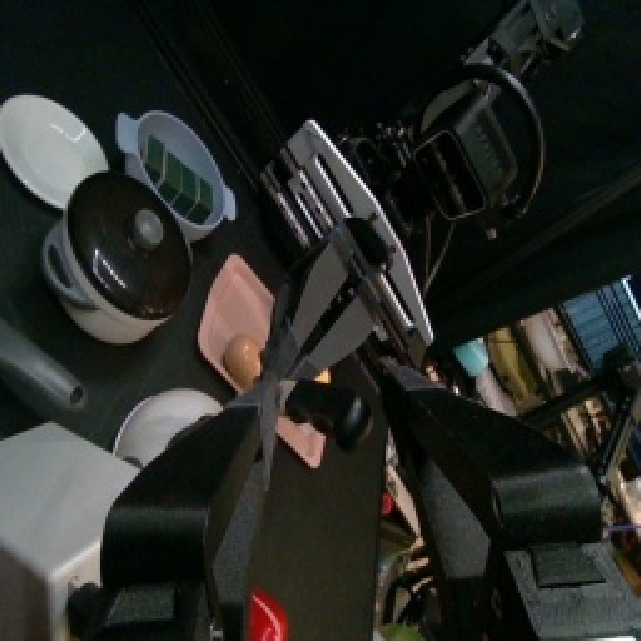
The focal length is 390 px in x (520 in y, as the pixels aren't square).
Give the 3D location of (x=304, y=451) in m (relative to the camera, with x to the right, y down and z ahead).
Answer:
(-0.022, 0.129, 0.522)

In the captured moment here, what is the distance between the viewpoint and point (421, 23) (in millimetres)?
689

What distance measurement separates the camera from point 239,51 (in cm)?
75.6

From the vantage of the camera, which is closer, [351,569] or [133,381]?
[133,381]

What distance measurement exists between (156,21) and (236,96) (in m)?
0.162

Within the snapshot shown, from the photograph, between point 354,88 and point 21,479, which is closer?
point 21,479

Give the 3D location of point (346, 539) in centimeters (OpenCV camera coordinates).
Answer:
(3.6, 22.6, 54.3)

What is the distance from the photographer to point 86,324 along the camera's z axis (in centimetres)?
32.8

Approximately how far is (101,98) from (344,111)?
0.457m

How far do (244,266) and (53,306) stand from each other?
247 millimetres

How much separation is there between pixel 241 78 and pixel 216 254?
35.0 centimetres

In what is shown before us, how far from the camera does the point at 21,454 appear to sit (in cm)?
23.9

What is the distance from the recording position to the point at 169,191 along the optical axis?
435 millimetres

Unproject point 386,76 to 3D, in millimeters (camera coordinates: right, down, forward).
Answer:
(123, -348, 734)

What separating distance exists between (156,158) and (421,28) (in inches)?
20.35

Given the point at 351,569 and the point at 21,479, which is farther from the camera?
the point at 351,569

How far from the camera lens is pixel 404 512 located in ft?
3.158

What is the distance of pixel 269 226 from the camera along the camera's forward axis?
64.3 centimetres

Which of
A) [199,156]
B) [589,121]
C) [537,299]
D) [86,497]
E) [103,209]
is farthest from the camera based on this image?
[537,299]

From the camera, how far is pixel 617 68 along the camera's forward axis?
0.650 metres

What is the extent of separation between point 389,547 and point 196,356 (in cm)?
73.7

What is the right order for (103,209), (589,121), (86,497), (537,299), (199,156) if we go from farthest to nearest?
(537,299), (589,121), (199,156), (103,209), (86,497)

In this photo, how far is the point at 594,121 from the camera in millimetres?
691
